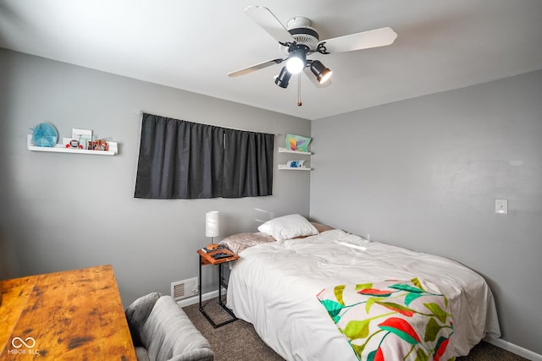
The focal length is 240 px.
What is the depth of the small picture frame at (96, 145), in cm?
224.4
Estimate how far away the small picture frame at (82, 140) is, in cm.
217.8
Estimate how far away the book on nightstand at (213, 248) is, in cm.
264.8
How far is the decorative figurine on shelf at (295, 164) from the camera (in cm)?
374.7
